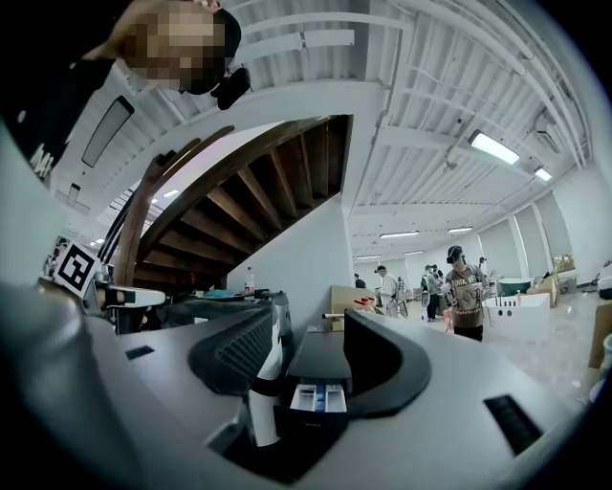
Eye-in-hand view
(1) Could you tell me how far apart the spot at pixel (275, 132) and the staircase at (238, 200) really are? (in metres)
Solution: They're about 0.672 metres apart.
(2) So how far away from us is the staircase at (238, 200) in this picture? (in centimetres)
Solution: The camera is 123.1 centimetres from the staircase at (238, 200).
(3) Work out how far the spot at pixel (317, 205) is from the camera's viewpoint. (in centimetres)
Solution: Its depth is about 204.3 centimetres.
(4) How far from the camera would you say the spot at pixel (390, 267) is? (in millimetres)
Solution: Roughly 4832 millimetres.
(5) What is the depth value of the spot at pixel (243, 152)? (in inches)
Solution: Maybe 34.0 inches.
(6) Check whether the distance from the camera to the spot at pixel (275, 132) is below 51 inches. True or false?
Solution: True
